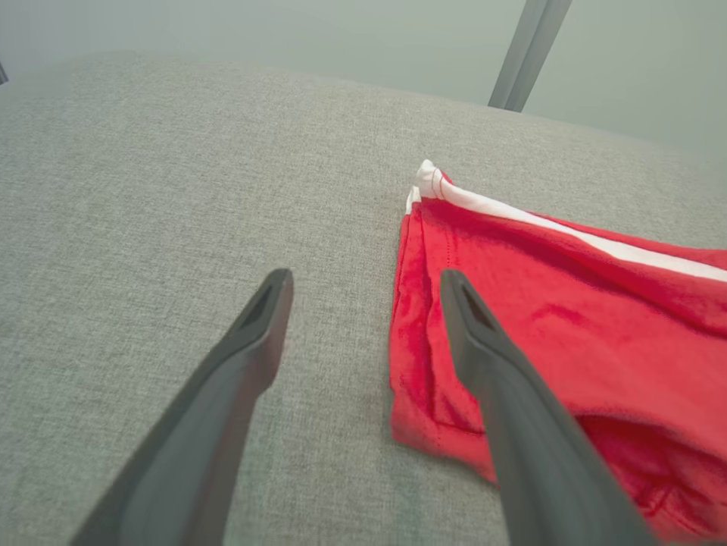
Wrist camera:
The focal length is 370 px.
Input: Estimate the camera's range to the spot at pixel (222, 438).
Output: 2.6 in.
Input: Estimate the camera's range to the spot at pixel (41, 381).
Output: 4.9 in.
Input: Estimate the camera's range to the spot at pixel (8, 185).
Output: 7.1 in.
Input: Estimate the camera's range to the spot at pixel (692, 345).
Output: 6.6 in.
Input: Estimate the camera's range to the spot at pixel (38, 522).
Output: 4.1 in.
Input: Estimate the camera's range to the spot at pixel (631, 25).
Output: 21.1 in.
